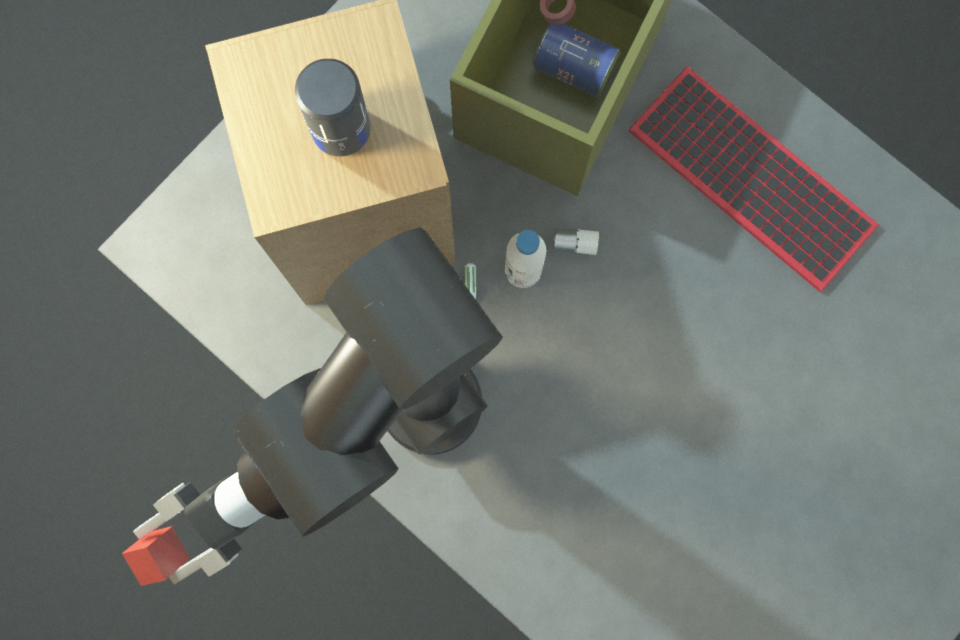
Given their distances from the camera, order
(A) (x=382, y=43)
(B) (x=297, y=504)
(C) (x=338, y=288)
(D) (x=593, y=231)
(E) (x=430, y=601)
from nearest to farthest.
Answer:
(C) (x=338, y=288)
(B) (x=297, y=504)
(A) (x=382, y=43)
(D) (x=593, y=231)
(E) (x=430, y=601)

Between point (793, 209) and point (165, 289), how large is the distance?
2.950 feet

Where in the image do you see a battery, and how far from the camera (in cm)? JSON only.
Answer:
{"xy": [576, 241], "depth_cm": 162.2}

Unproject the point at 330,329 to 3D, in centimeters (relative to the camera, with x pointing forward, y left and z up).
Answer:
(163.2, 21.1, -1.3)

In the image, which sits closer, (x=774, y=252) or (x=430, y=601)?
(x=774, y=252)

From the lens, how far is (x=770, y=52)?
2.641m

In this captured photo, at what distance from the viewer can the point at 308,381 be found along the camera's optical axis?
1.056m

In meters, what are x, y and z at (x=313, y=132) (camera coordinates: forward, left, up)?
(1.219, 0.175, 0.197)

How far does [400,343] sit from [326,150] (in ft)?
1.247

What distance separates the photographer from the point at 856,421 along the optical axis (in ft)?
5.281

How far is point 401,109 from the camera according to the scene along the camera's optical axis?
1.287 m

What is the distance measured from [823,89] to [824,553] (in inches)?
54.27

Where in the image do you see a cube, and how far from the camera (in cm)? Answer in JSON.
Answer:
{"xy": [156, 556], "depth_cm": 123.4}

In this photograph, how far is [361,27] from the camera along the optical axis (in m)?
1.304

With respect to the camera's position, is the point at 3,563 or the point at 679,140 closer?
the point at 679,140

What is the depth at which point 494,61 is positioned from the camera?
164.4cm

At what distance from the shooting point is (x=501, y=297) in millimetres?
1641

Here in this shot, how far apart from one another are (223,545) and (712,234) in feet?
2.741

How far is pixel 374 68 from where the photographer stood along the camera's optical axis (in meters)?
1.295
